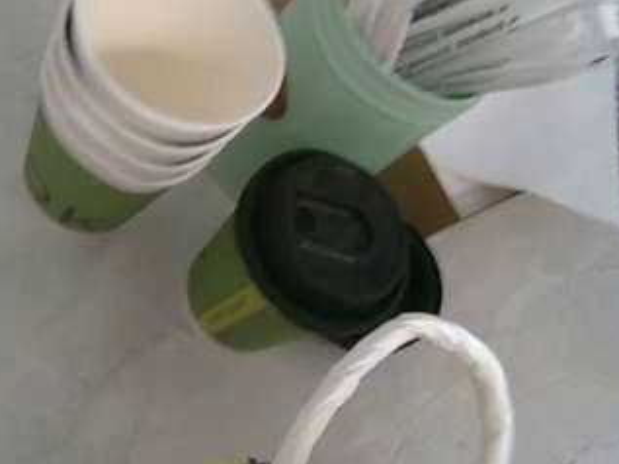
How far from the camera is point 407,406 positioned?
18.99 inches

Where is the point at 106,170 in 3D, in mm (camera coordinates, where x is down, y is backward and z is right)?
(-25, -312, -84)

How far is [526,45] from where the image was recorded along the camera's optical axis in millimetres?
365

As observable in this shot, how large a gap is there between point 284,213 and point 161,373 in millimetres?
131

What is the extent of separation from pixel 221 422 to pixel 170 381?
0.036m

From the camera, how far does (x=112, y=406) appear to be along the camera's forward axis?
387mm

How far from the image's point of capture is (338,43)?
354 mm

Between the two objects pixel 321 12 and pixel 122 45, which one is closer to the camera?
pixel 122 45

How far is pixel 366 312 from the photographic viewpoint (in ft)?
1.136

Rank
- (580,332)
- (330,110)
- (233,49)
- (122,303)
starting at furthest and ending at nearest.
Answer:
(580,332) > (122,303) > (330,110) > (233,49)

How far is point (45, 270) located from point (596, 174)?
38.2 cm

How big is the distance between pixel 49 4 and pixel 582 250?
438 millimetres

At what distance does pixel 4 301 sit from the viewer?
14.83 inches

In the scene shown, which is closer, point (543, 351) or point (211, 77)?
point (211, 77)

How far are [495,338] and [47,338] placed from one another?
30.5 cm

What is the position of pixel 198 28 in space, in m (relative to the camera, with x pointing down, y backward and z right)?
(-0.089, -0.330, -0.049)

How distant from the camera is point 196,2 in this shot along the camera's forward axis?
12.79 inches

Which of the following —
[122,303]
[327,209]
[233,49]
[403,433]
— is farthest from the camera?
[403,433]

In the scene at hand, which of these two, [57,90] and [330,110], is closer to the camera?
[57,90]

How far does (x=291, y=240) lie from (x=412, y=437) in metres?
0.205

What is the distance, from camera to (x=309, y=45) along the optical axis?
0.369 metres

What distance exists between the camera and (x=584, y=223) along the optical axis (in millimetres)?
637

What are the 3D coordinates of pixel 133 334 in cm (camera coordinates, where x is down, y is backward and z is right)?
(5.5, -40.6, -9.4)
